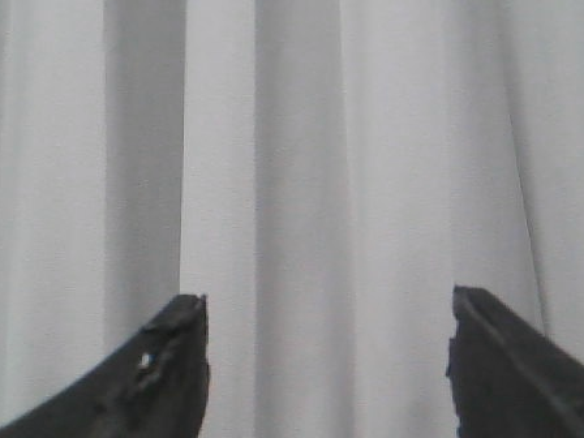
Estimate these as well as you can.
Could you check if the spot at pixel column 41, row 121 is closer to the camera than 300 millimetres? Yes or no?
No.

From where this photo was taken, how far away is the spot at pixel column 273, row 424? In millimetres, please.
632 millimetres.

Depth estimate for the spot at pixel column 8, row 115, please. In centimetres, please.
62.7 centimetres.

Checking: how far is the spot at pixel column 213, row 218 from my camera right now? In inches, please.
23.7 inches.

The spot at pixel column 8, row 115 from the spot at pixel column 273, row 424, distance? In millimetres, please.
388 millimetres.

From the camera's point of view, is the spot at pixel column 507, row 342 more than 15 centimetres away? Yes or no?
No.

